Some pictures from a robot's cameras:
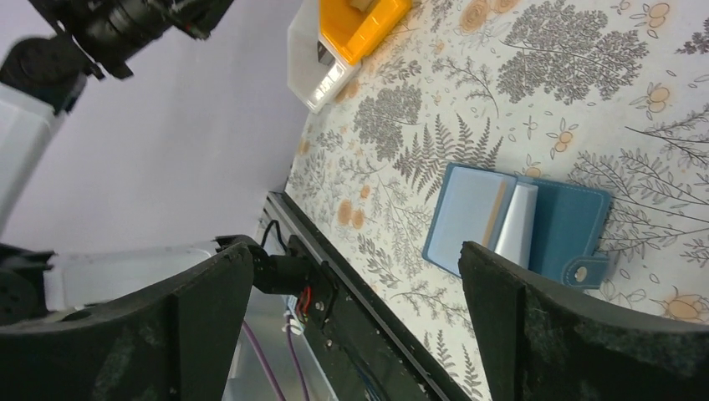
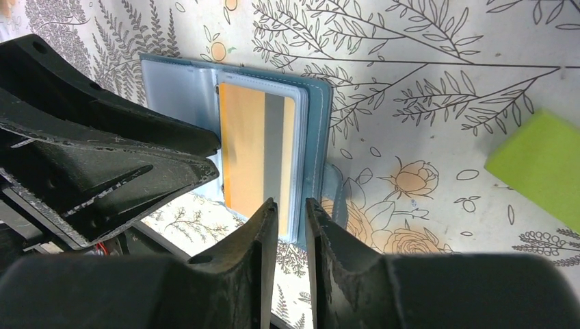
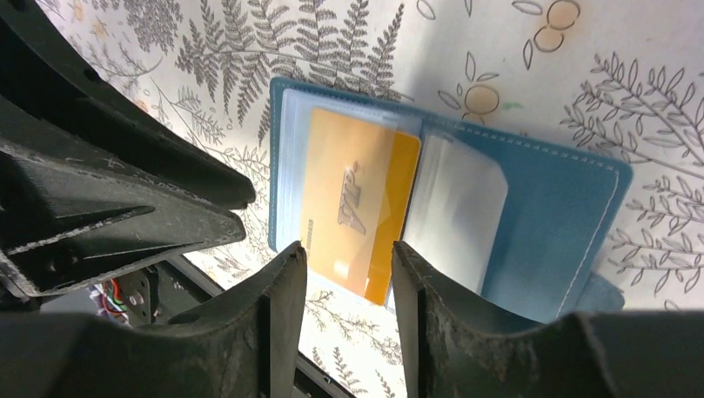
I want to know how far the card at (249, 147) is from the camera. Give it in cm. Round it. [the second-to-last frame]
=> 17 centimeters
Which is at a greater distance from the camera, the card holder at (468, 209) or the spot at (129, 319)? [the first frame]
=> the card holder at (468, 209)
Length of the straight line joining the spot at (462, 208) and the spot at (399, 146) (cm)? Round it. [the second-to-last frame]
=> 4 centimeters
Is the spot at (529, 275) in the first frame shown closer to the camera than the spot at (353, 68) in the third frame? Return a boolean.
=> true
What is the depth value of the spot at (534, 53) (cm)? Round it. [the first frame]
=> 31 centimeters
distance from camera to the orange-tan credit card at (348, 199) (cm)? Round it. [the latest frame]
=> 17 centimeters
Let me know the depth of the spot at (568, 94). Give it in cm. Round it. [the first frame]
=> 28 centimeters
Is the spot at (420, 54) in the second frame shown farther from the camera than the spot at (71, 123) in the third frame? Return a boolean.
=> false
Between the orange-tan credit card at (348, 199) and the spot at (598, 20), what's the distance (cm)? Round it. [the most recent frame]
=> 11 centimeters
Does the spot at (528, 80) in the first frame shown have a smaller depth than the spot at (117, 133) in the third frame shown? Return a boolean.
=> false
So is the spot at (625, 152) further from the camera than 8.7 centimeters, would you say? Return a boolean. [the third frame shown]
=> true
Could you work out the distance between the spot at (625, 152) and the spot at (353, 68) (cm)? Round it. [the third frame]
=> 11 centimeters
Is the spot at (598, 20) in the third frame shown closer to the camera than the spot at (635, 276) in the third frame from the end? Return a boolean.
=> true
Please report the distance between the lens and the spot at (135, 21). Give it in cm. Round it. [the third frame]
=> 25 centimeters
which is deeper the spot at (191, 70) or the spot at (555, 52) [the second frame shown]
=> the spot at (191, 70)
